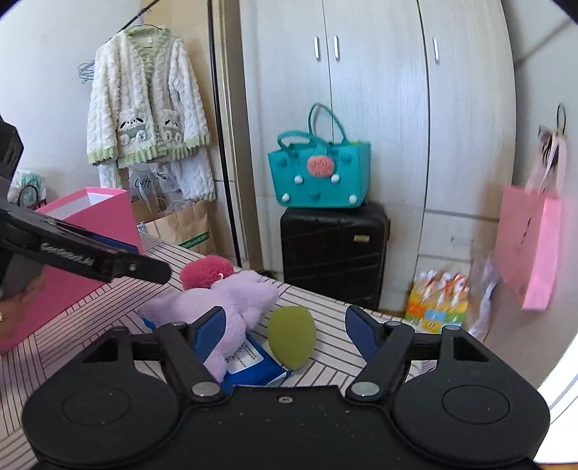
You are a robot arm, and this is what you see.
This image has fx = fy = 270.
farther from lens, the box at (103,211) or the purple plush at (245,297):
box
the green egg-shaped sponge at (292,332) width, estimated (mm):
36
